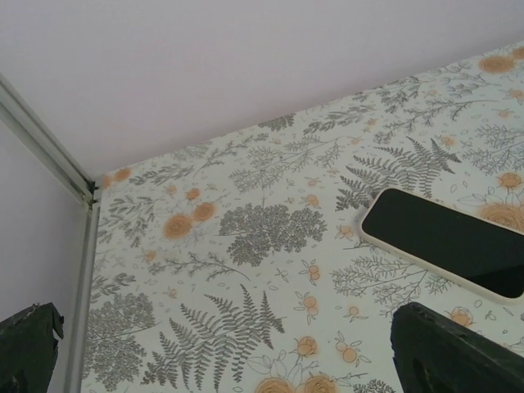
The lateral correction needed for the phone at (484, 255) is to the right.
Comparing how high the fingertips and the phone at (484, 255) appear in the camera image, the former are lower.
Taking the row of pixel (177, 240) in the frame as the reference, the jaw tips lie below it.
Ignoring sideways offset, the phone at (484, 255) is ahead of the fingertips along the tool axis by 8 in.
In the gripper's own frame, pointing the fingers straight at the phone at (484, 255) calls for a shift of 10 in to the right and 5 in down.
